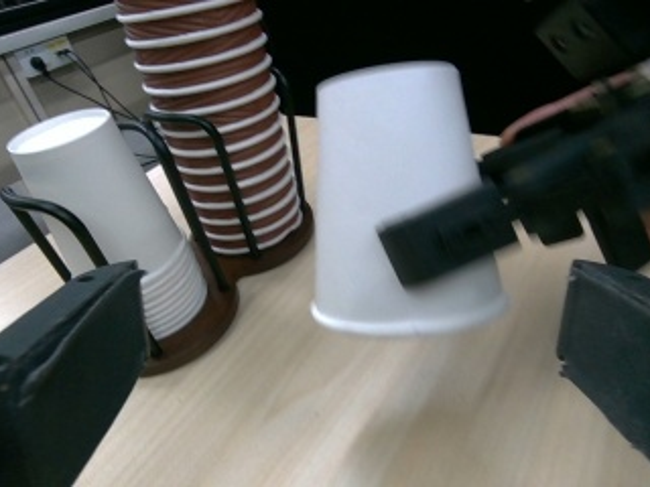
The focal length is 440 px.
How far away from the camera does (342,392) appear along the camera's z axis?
0.248m

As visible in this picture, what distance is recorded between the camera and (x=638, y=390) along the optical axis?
0.246ft

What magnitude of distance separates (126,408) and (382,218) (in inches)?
8.11

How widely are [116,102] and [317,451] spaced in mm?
1632

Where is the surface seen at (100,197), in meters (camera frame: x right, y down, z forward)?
(-0.119, -0.024, 0.230)

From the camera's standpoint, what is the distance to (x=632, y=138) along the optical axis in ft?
0.409

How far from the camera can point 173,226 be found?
0.913 ft

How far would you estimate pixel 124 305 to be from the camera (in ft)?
0.258

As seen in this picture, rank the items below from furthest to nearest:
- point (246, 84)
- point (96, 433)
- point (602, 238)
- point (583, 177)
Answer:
point (246, 84), point (602, 238), point (583, 177), point (96, 433)

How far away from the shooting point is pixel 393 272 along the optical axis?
0.504 ft

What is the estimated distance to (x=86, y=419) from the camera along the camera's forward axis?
6.7cm

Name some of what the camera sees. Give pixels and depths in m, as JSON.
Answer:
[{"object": "cup", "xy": [395, 173], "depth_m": 0.153}]

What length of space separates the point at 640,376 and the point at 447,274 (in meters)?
0.072

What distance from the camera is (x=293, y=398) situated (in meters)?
0.249

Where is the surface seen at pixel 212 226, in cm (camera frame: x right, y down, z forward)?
(-8.5, -1.3, 32.9)

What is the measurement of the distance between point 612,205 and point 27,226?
0.931 ft

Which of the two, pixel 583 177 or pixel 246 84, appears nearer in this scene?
pixel 583 177

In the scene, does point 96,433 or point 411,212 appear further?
point 411,212
